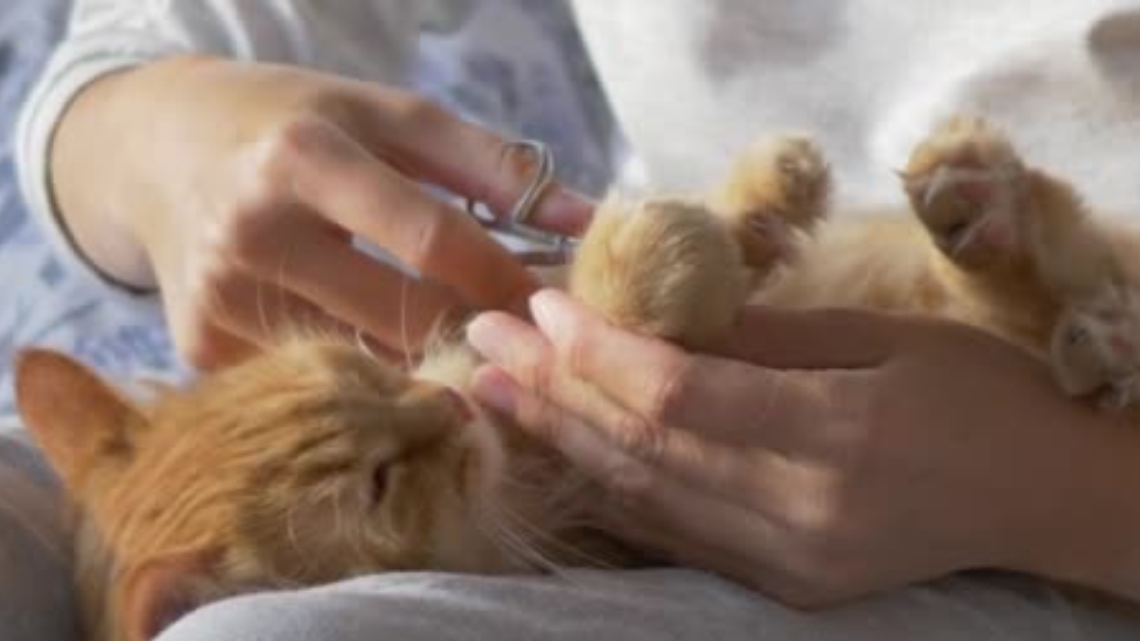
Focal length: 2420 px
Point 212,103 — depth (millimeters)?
Maybe 645 millimeters.
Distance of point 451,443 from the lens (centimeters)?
Its depth is about 59.3 centimeters.
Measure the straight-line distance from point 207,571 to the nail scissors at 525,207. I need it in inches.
Around 4.8 inches.
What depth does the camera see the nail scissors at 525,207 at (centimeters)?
Estimated at 61.0 centimeters.
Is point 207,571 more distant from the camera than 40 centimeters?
Yes.
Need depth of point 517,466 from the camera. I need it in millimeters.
The camera is 604 millimeters from point 517,466.
